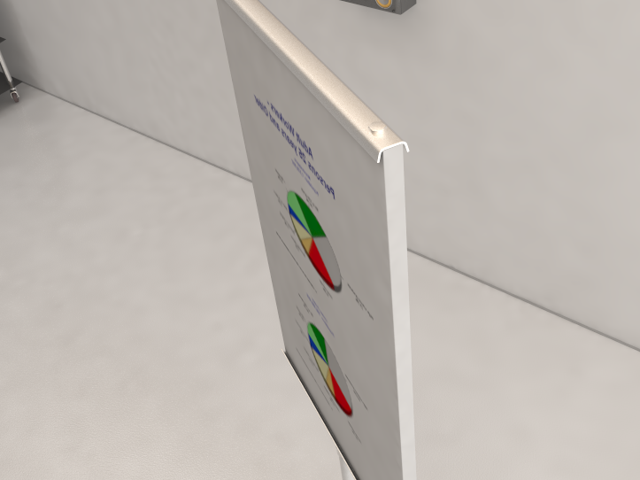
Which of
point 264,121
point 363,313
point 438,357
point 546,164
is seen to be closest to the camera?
point 363,313

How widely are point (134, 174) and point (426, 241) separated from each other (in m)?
1.85

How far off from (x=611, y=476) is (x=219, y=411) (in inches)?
59.9

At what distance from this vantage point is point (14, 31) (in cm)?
524

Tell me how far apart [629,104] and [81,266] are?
2.73 metres

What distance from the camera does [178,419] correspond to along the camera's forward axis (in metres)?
3.26

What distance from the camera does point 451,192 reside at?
3.46 meters

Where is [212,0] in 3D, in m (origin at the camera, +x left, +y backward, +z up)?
(0.52, -3.73, 1.15)

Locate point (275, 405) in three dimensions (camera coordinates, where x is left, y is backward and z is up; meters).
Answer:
(0.18, -3.26, -0.68)

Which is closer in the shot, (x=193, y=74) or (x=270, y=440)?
(x=270, y=440)

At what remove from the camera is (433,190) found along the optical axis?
11.6ft

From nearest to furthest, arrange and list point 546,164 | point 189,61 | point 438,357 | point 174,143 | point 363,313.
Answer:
point 363,313 → point 546,164 → point 438,357 → point 189,61 → point 174,143

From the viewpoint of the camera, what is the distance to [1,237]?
4284 millimetres

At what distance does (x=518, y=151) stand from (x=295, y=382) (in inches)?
51.9

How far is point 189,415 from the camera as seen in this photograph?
3.27 metres

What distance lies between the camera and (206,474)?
3.05 m

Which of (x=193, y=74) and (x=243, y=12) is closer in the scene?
(x=243, y=12)

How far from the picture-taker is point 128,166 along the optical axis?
15.3ft

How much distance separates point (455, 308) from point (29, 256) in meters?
2.24

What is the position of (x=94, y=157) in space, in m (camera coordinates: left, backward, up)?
(1.39, -4.78, 0.51)

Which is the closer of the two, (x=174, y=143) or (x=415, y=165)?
(x=415, y=165)

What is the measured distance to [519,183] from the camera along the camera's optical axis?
3.18 m

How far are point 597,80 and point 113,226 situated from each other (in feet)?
8.67
